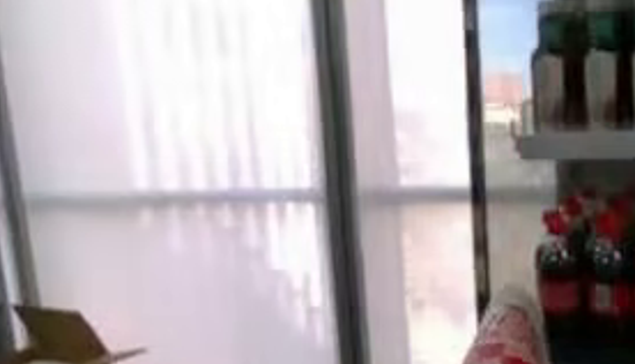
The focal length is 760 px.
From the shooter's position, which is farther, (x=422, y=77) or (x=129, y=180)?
(x=129, y=180)

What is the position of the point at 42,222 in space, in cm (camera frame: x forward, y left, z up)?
(257.2, 85.0, -13.6)

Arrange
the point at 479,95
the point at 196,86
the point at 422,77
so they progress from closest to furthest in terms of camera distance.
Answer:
1. the point at 479,95
2. the point at 422,77
3. the point at 196,86

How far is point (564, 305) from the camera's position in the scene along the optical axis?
1.080m

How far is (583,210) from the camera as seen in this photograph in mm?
1183

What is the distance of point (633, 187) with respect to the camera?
1336 millimetres

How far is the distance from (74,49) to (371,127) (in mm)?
978

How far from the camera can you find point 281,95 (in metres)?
2.079

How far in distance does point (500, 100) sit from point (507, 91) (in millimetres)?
22

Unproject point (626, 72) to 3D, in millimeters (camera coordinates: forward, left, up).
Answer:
(1059, -446, 160)

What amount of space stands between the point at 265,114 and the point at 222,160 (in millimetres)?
194

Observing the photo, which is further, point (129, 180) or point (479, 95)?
point (129, 180)

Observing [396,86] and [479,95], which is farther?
[396,86]

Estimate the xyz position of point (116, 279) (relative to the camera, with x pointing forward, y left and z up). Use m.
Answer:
(2.446, 0.604, -0.306)

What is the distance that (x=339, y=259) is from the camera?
6.626 ft

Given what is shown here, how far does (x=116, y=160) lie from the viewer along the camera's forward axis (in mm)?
2388

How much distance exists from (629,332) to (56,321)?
187.7 cm

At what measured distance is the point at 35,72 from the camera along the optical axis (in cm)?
251.0

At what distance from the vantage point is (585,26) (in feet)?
3.518

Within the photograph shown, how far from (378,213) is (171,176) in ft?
2.139

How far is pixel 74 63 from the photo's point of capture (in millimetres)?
2428

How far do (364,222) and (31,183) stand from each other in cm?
116.0

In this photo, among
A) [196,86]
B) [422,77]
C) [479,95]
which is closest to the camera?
[479,95]
